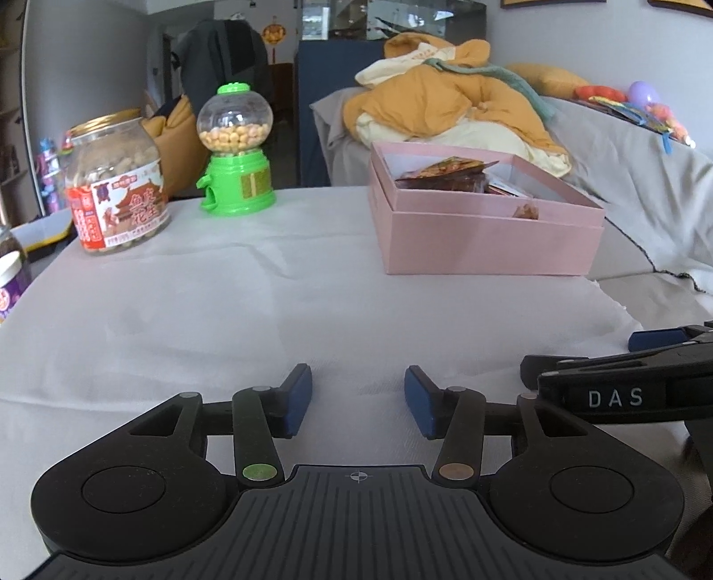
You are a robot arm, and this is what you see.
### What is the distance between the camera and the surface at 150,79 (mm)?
about 3427 millimeters

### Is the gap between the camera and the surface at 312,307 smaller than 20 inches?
yes

